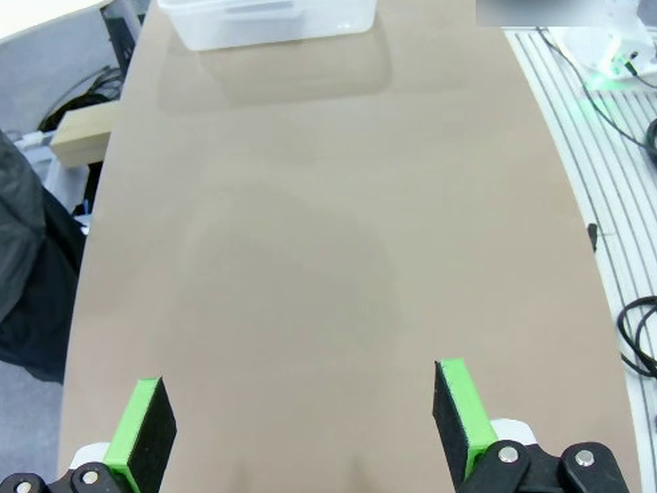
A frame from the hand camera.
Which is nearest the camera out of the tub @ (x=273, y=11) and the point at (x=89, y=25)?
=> The tub @ (x=273, y=11) is in front.
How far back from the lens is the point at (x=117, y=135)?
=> I'd say 62.6cm.
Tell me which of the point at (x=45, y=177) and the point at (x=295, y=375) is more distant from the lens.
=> The point at (x=45, y=177) is more distant.
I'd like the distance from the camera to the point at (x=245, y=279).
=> About 51.1cm from the camera.
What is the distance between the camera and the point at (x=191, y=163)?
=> That's 59.1cm.
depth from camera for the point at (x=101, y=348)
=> It's about 48.0cm away.
